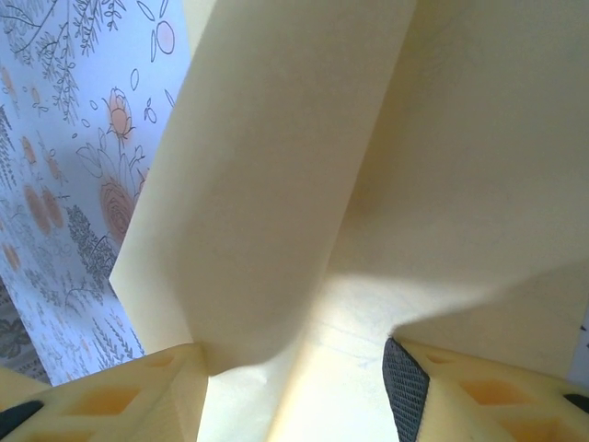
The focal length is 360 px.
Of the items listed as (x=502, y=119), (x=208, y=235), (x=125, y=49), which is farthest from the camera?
(x=125, y=49)

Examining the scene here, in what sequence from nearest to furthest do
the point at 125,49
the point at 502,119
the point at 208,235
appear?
the point at 502,119
the point at 208,235
the point at 125,49

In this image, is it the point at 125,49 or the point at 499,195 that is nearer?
the point at 499,195

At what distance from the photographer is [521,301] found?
0.07 meters

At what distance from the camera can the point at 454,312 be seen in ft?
0.26

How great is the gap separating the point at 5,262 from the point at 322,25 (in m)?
0.55

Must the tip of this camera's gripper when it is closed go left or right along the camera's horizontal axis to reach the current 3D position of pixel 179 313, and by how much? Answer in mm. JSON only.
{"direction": "left", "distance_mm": 31}

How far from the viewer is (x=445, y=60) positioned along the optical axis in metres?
0.06

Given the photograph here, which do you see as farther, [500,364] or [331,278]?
[331,278]

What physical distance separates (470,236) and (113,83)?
0.444 ft

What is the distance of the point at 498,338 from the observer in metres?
0.07

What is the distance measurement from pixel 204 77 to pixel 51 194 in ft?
0.69

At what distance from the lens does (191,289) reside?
8.9cm

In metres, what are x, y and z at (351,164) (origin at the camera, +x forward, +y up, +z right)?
(0.077, 0.012, 0.012)

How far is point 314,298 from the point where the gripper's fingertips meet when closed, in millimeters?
16

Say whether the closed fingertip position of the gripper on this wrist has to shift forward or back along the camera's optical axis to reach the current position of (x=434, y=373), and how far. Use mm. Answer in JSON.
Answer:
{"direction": "back", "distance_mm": 22}

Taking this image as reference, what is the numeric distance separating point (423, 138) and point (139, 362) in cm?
7.6

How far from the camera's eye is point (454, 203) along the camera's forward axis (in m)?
0.07

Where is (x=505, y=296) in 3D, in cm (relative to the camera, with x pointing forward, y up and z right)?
(7.0, -1.5, 4.1)

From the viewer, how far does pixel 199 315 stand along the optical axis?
0.09 metres

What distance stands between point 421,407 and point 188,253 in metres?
0.06

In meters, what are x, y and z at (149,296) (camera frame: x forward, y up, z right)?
(0.092, -0.020, -0.038)

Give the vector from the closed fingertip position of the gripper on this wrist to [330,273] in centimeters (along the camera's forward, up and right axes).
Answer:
(0.4, 2.1, 0.8)

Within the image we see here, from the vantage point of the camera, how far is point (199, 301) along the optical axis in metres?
0.09

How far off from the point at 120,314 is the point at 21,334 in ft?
1.70

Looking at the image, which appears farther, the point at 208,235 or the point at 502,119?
the point at 208,235

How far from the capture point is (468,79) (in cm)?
6.1
